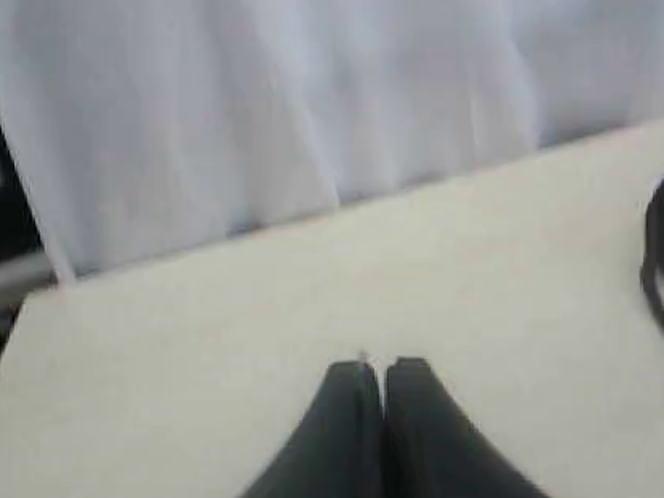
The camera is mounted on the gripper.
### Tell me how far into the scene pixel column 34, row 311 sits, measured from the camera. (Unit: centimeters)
64.8 cm

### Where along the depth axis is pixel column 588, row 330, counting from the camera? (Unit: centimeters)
45.6 cm

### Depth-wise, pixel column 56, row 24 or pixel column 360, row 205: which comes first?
pixel column 56, row 24

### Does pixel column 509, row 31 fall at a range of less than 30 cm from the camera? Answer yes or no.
no

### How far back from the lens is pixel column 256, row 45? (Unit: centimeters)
60.2 cm

